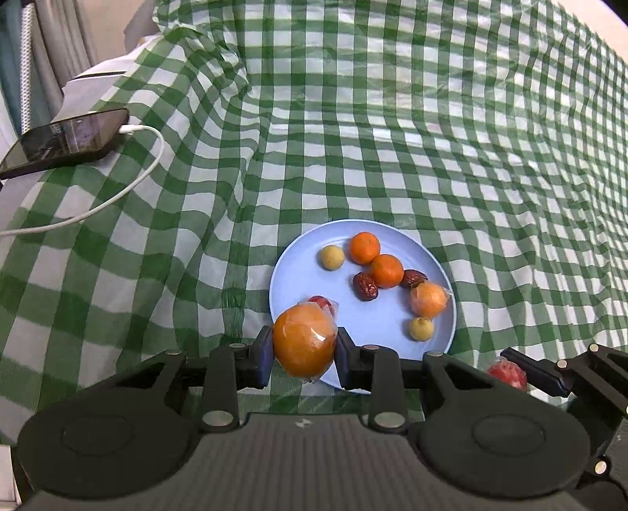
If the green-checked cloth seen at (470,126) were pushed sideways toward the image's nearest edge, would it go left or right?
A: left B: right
B
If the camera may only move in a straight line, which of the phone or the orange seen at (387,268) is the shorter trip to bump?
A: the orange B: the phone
B
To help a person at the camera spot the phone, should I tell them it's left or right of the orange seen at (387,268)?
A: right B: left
B
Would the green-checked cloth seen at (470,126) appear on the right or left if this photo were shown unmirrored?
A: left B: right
B
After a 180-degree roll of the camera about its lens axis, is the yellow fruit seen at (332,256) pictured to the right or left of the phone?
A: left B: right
A
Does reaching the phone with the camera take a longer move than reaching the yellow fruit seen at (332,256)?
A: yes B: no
B
